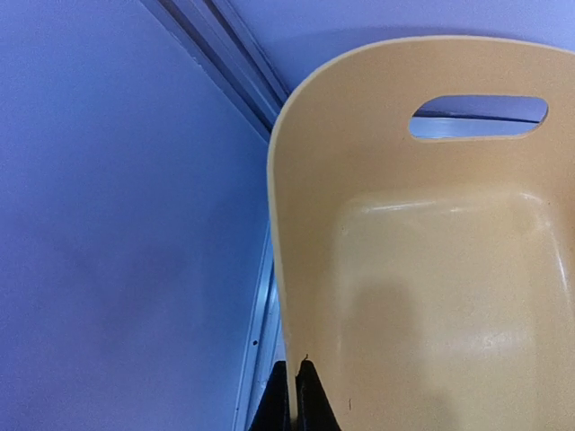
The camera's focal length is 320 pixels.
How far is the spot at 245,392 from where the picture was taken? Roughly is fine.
23 centimeters
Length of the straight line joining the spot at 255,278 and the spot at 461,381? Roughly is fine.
18 centimeters
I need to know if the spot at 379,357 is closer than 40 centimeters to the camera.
yes
